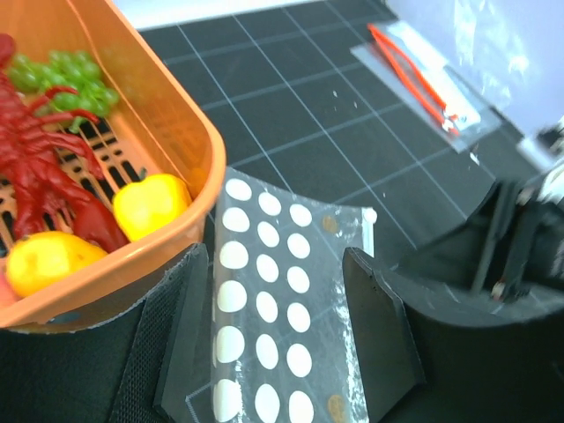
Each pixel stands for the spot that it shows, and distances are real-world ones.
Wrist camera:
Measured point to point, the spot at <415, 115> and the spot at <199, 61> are 360 millimetres apart.
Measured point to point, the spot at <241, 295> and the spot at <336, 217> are 183 millimetres apart.
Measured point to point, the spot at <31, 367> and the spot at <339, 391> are 338 millimetres apart.
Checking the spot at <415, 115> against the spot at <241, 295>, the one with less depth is the spot at <241, 295>.
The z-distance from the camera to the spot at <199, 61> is 537 millimetres.
